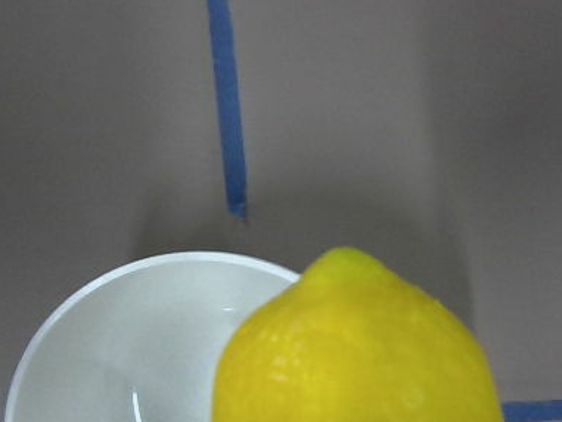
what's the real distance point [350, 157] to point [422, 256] 2.1 inches
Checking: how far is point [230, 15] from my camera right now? 11.6 inches
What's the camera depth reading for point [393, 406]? 4.7 inches
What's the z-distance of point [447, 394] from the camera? 4.8 inches
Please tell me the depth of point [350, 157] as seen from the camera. 11.7 inches
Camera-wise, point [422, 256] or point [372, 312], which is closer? Point [372, 312]
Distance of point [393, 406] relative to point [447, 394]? 0.4 inches
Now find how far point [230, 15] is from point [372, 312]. 7.9 inches
